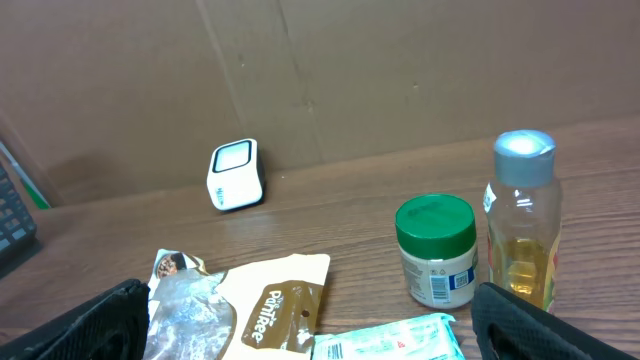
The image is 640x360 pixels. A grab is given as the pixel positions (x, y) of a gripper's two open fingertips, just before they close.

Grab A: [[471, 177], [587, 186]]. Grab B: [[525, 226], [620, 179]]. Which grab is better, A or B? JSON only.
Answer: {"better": "A", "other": "misses"}

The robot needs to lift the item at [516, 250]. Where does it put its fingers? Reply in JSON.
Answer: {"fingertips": [[481, 203], [566, 163]]}

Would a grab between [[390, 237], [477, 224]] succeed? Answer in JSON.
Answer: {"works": true}

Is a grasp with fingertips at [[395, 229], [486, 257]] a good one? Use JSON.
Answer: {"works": false, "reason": "blocked"}

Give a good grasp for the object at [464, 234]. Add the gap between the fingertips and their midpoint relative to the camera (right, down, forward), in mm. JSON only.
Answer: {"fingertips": [[390, 257], [480, 227]], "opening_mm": 86, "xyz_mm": [107, 57, 290]}

